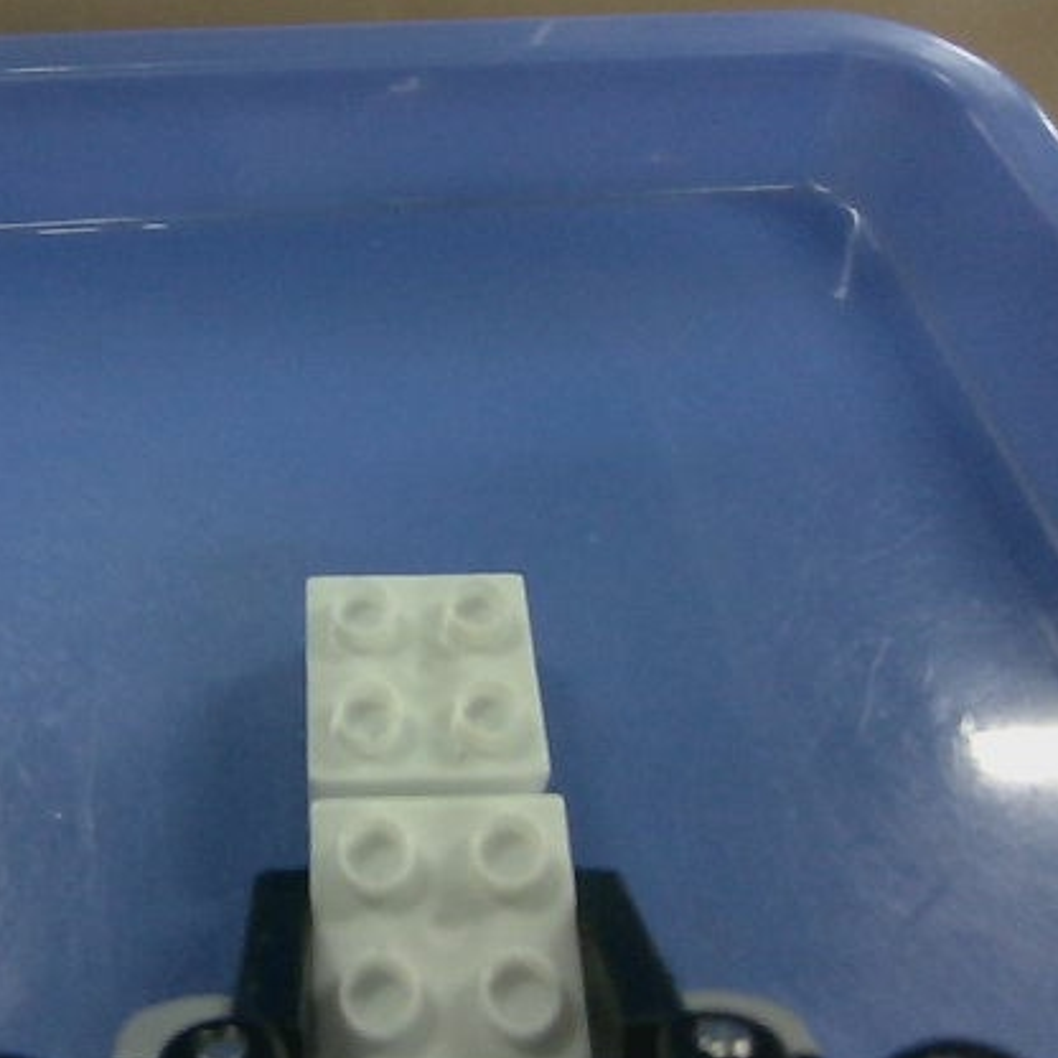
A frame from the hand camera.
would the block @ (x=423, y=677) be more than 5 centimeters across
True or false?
False.
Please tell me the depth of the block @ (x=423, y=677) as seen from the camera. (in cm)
15.9 centimeters from the camera.
